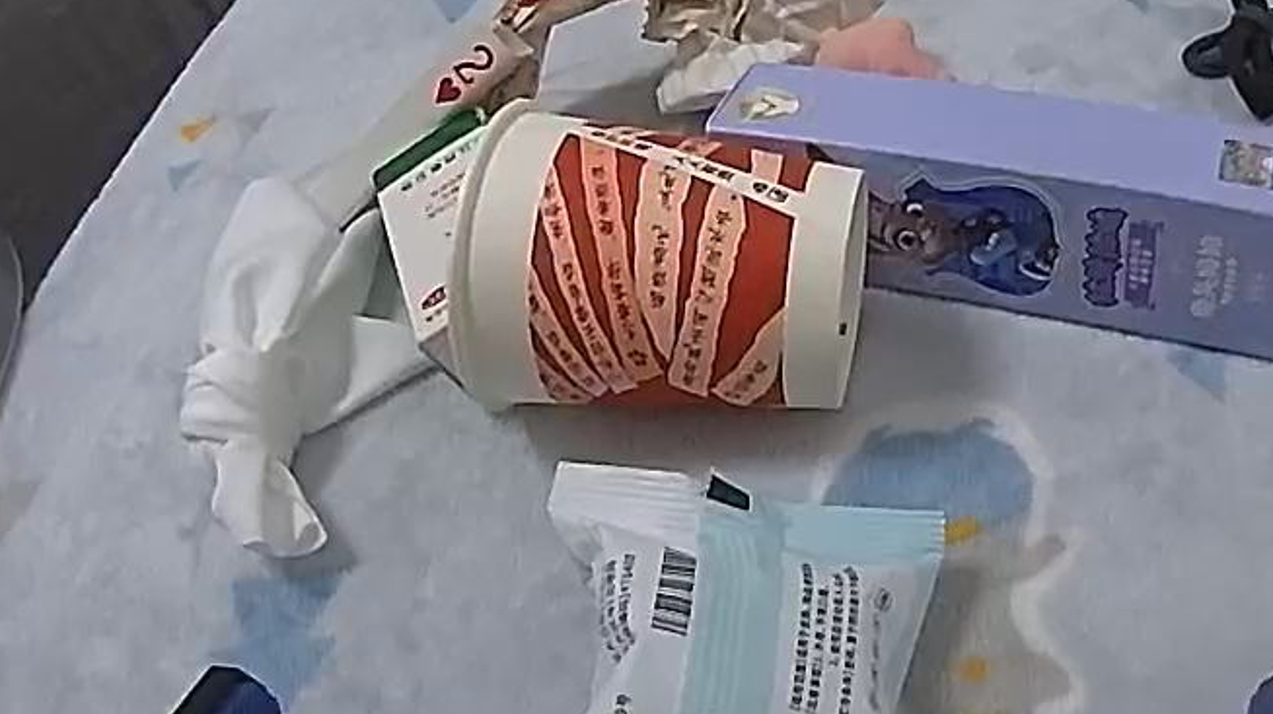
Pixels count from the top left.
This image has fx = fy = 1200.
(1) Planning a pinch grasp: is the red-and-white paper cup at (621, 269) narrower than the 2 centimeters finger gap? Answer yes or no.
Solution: No.
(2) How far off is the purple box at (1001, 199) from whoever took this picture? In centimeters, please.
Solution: Maybe 26.6 centimeters.
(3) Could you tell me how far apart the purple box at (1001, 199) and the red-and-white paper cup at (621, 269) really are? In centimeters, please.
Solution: Around 8.8 centimeters, point to point.
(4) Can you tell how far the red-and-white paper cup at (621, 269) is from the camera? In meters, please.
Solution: Maybe 0.242 meters.
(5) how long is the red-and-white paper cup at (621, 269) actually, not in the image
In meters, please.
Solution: Somewhere around 0.084 meters.
